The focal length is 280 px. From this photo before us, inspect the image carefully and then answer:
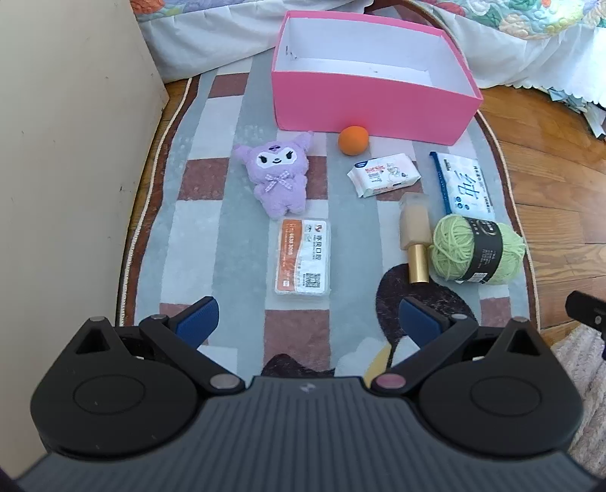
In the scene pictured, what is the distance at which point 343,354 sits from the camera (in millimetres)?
293

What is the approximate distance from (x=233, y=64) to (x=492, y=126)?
0.522m

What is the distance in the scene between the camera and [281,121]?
38.4cm

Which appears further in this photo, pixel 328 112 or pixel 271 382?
pixel 328 112

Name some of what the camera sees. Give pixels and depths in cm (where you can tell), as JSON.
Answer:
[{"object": "purple plush toy", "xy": [276, 174], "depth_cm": 33.4}, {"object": "orange sponge egg", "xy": [353, 139], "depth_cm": 36.1}, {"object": "patterned rug", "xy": [227, 211], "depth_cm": 35.5}, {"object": "larger tissue pack", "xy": [464, 186], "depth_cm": 35.3}, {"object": "orange-labelled clear case", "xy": [303, 260]}, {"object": "green yarn ball", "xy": [478, 248], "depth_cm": 26.2}]

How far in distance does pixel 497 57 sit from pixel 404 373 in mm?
629

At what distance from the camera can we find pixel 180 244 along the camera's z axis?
33.8 centimetres

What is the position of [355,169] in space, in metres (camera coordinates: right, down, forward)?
(0.064, -0.085, 0.361)

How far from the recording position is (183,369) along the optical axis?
0.063m

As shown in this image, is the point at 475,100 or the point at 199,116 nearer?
the point at 475,100

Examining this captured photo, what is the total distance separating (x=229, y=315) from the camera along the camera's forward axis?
308 millimetres

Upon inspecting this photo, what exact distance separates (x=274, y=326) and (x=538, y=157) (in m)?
0.585

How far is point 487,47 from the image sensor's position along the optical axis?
1.255 feet

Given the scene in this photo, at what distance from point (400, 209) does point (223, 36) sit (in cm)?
44.0

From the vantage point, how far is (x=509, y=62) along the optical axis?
38.7 cm

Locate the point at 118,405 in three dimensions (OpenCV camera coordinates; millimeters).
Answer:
(-42, 38, 44)

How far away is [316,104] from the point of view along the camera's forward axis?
1.147ft

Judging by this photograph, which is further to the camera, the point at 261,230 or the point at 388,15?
the point at 388,15
